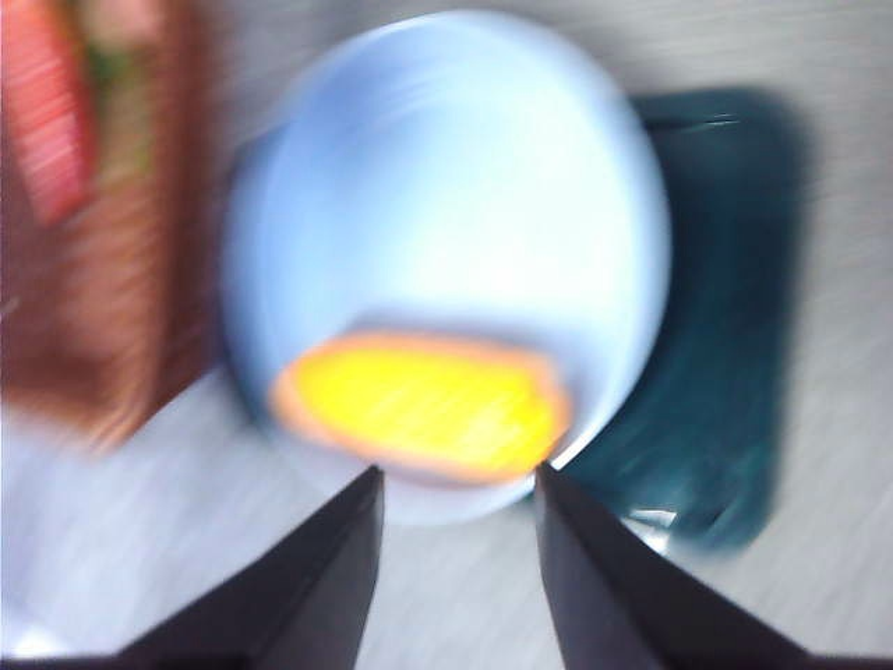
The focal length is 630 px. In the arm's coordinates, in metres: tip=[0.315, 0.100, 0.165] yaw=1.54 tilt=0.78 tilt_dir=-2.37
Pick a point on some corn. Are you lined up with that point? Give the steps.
Corn: pixel (426, 405)
Going straight down, the gripper lands at: (668, 459)
Offset right in the picture ≈ -0.075 m
Offset up in the picture ≈ 0.018 m
Picture right, in the arm's axes = (cos(yaw), sin(yaw)) = (cos(1.54), sin(1.54)) = (0.031, 1.000)
Picture up, in the arm's axes = (-sin(yaw), cos(yaw)) = (-1.000, 0.031)
Move = offset right × picture right + offset up × picture up = -0.075 × (0.031, 1.000) + 0.018 × (-1.000, 0.031) = (-0.020, -0.074) m
Goal = tip + move = (0.315, 0.100) + (-0.020, -0.074) = (0.295, 0.026) m
Distance to move = √((-0.020)² + (-0.074)²) = 0.077 m
Lined up (within 0.02 m)? 0.077 ≥ 0.02, so no
